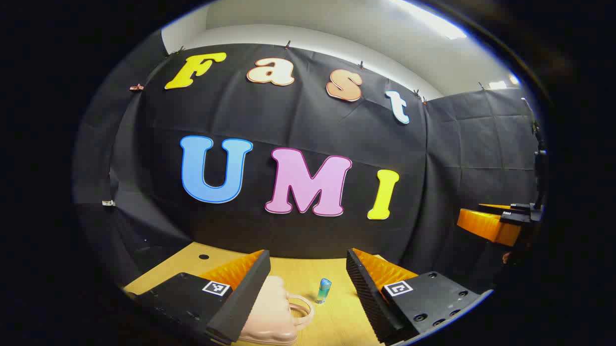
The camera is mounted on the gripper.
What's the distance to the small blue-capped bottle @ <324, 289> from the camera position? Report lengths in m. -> Approximately 0.369 meters.
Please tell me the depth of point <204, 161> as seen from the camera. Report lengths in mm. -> Approximately 625 millimeters.
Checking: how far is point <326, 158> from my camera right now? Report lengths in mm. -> Approximately 737 millimeters.
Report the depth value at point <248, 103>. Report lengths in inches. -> Approximately 27.1 inches.
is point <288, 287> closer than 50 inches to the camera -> Yes.
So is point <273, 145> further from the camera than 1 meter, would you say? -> No.
